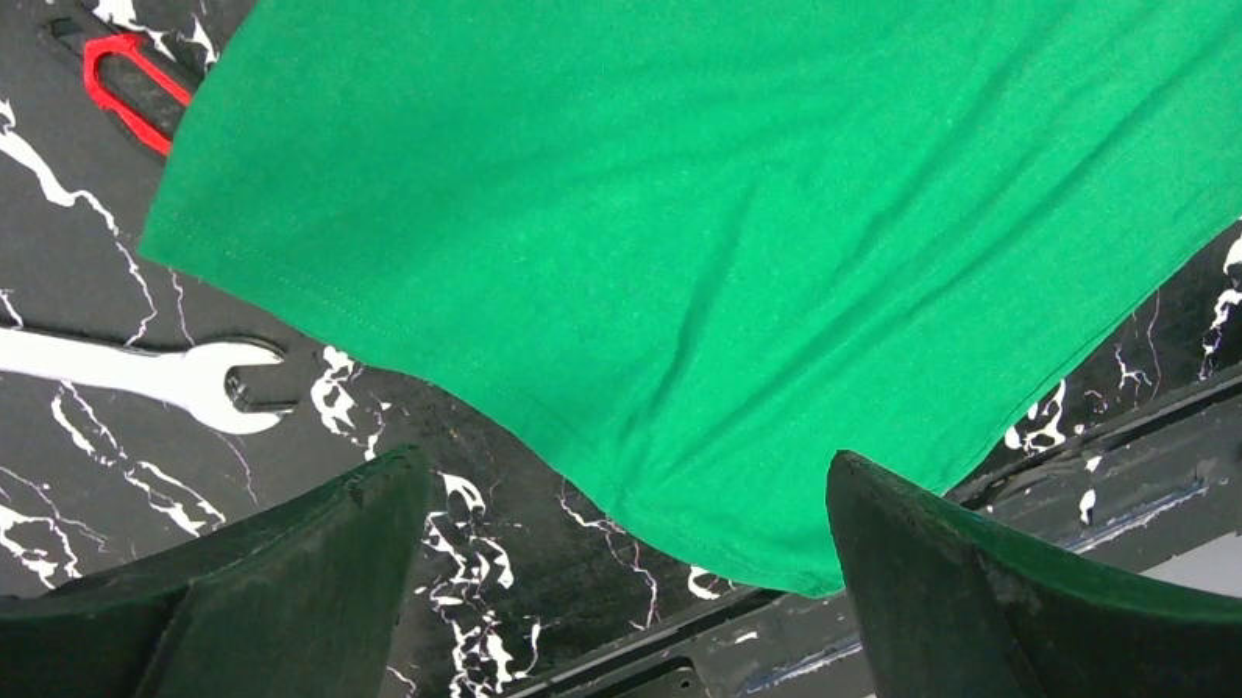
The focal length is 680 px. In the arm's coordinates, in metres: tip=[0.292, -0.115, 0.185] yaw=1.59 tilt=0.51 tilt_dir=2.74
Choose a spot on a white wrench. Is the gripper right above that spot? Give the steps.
White wrench: at (144, 373)
Going straight down, the gripper lands at: (546, 278)
Offset right in the picture ≈ -0.168 m
Offset up in the picture ≈ -0.033 m
Picture right, in the arm's axes = (cos(yaw), sin(yaw)) = (cos(1.59), sin(1.59)) = (-0.019, 1.000)
Picture up, in the arm's axes = (-sin(yaw), cos(yaw)) = (-1.000, -0.019)
Move = offset right × picture right + offset up × picture up = -0.168 × (-0.019, 1.000) + (-0.033) × (-1.000, -0.019) = (0.036, -0.167) m
Goal = tip + move = (0.292, -0.115) + (0.036, -0.167) = (0.328, -0.282) m
Distance to move = √(0.036² + (-0.167)²) = 0.171 m
Lined up (within 0.02 m)? 0.171 ≥ 0.02, so no
